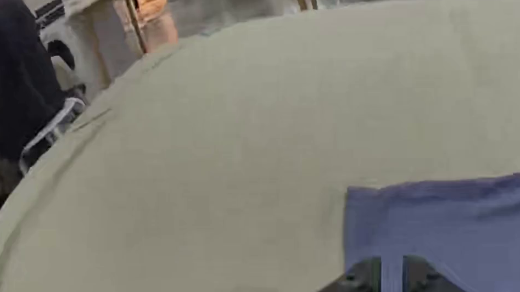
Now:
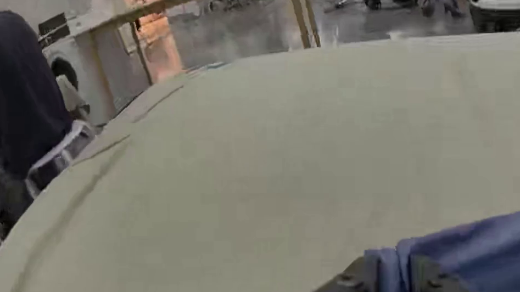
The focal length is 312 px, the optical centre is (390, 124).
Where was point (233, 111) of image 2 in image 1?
[220, 75]
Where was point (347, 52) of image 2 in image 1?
[342, 14]
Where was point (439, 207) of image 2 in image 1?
[440, 169]
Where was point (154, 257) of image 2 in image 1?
[126, 230]
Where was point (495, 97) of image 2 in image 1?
[502, 55]
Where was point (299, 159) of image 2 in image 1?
[285, 120]
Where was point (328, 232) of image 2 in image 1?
[311, 198]
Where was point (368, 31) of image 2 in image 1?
out of view
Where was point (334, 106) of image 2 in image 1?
[326, 65]
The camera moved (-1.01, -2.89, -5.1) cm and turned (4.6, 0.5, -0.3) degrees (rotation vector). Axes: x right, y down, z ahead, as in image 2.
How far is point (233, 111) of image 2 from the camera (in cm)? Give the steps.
Match in image 1: (220, 75)
Lens distortion: too large to triangulate
Estimated depth ≈ 65.8 cm
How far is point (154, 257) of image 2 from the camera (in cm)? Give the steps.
Match in image 1: (126, 230)
Lens distortion: too large to triangulate
Estimated depth ≈ 31.1 cm
